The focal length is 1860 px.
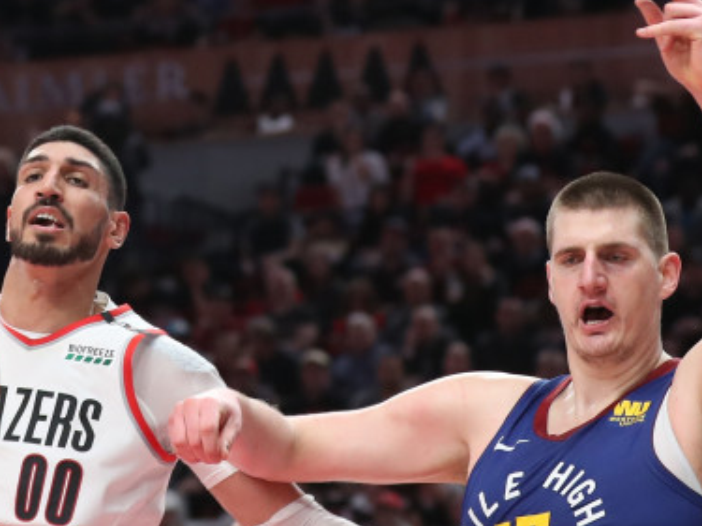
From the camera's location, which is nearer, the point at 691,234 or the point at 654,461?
the point at 654,461

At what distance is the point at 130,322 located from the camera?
5.15m

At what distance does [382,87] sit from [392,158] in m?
1.82

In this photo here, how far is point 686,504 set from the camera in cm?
414

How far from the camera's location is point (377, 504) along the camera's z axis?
455 inches

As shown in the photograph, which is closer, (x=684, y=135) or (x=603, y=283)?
(x=603, y=283)

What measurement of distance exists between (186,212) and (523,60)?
3734 mm

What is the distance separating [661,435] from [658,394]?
6.0 inches

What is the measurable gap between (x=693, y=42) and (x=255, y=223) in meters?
12.7

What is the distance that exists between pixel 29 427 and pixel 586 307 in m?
1.49

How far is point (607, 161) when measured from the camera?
15734mm

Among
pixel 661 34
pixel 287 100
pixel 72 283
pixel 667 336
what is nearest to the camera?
pixel 661 34

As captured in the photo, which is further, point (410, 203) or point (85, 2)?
point (85, 2)

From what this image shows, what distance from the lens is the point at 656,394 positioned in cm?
437

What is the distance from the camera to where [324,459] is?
494 centimetres

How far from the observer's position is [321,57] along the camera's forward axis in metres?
19.1

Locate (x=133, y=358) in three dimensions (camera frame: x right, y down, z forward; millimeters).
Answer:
(-586, 257, 4984)

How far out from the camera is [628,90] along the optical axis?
18.3 m

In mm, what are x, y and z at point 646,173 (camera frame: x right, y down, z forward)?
(2367, -718, 15077)

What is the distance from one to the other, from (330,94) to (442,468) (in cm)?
1423

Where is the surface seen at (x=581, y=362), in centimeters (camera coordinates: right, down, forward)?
(55, 24, 450)

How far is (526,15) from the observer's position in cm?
1877

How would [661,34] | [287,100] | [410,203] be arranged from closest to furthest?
[661,34], [410,203], [287,100]
